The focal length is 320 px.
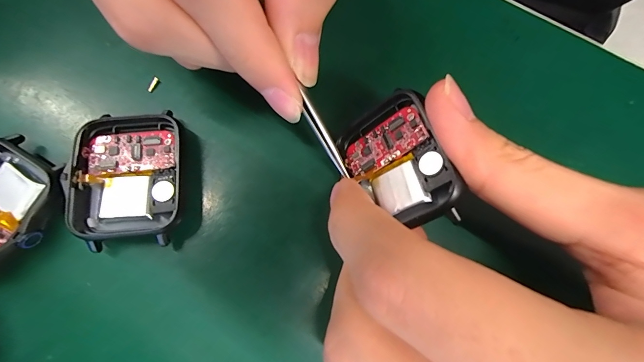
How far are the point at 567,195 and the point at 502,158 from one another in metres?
0.017

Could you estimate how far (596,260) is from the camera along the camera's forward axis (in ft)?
0.250

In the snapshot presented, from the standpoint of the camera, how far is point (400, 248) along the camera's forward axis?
0.062m

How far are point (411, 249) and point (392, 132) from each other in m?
0.054

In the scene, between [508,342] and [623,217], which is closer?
[508,342]

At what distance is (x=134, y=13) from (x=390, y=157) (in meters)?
0.084

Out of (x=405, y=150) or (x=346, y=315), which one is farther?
(x=405, y=150)

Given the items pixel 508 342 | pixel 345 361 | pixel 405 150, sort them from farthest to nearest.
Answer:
1. pixel 405 150
2. pixel 345 361
3. pixel 508 342

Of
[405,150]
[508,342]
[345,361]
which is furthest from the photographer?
[405,150]

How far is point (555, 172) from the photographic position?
0.260ft

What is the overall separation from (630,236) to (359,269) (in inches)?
2.43

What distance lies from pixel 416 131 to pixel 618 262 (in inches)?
2.32

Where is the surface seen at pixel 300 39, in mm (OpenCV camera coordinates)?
(-7, -44, 99)

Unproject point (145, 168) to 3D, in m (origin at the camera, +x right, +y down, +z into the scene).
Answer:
(-0.063, -0.005, 0.114)

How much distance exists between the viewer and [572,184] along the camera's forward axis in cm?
7.8

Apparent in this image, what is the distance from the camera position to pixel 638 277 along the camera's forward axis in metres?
0.068

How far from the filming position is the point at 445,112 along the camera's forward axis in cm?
8.7

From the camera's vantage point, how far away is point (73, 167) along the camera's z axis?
10.9 cm

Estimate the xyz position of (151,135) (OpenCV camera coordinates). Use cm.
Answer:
(-6.2, -1.7, 11.6)

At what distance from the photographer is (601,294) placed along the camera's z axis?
0.073 meters

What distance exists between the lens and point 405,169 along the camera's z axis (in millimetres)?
103

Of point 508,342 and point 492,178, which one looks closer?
point 508,342
